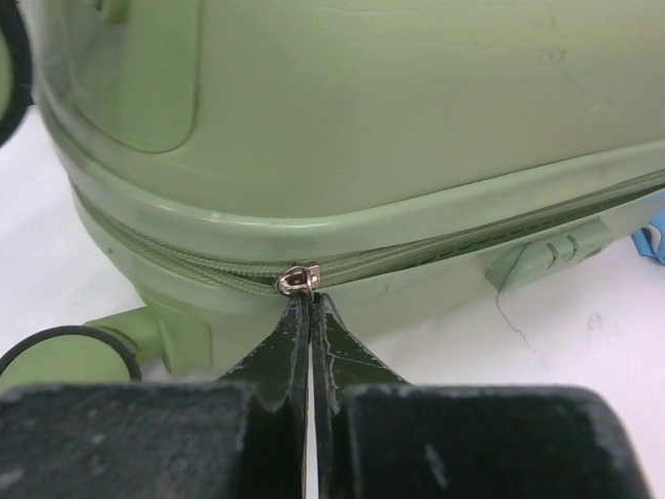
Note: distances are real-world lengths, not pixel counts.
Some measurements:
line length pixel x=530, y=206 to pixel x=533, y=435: 16 centimetres
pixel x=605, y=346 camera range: 31 centimetres
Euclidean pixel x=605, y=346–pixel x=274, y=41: 31 centimetres
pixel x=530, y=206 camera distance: 17 centimetres
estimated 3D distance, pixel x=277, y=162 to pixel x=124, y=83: 4 centimetres
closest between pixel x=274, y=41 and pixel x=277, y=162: Pixel x=274, y=41
